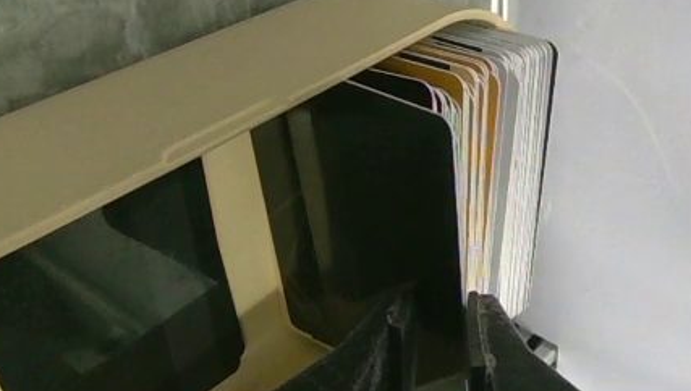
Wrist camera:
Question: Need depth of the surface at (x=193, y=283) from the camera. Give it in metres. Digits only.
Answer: 0.181

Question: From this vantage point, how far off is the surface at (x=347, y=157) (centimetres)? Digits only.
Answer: 16.1

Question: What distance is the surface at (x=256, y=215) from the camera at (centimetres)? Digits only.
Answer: 18.9

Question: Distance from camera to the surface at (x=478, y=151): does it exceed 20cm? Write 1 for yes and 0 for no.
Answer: 0

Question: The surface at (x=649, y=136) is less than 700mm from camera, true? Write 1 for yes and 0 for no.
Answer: 1

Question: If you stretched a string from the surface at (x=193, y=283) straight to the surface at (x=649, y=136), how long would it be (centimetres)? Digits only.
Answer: 21.0

